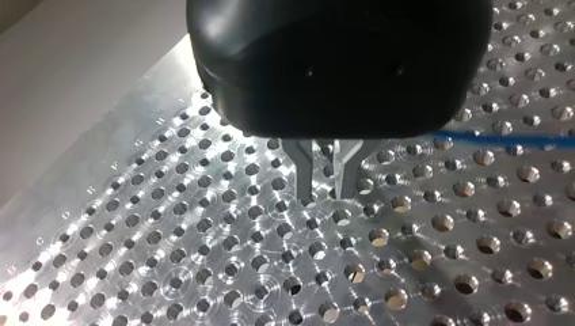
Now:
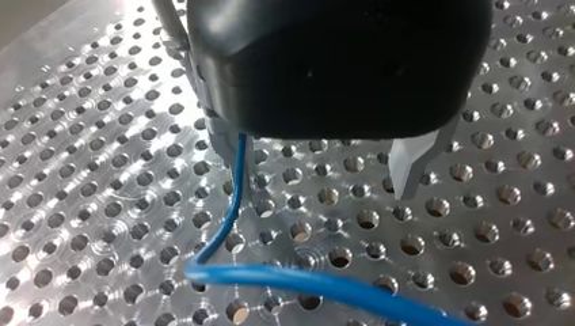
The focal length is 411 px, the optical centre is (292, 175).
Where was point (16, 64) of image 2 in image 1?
[131, 118]
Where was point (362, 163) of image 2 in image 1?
[516, 205]
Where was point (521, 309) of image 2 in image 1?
out of view
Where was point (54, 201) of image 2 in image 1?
[198, 256]
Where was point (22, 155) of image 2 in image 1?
[156, 210]
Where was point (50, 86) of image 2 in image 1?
[169, 139]
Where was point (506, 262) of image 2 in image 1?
out of view
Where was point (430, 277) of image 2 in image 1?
out of view
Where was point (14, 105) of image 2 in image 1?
[137, 160]
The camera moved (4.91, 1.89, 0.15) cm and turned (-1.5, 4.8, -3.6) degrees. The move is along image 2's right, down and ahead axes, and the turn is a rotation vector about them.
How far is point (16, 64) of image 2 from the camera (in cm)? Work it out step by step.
In image 1: (131, 118)
Lens distortion: small
With the camera's turn undone = (131, 118) rotated by (1.5, -4.8, 3.6) degrees = (94, 93)
Parallax in x = 94 - 16 = 78 px
Pixels from centre = 94 - 292 = -198 px
Depth = (focal length * move right - pixels from centre * move ahead) / parallax = (411 * 4.91 - (-198) * 0.15) / 78 = (2018.01 - (-29.7)) / 78 = 2047.71 / 78 = 26.3 cm
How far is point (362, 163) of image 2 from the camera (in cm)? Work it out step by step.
In image 1: (516, 205)
Lens distortion: small
With the camera's turn undone = (516, 205) rotated by (1.5, -4.8, 3.6) degrees = (471, 206)
Parallax in x = 471 - 362 = 109 px
Pixels from centre = 471 - 292 = 179 px
Depth = (focal length * move right - pixels from centre * move ahead) / parallax = (411 * 4.91 - 179 * 0.15) / 109 = (2018.01 - 26.85) / 109 = 1991.16 / 109 = 18.3 cm
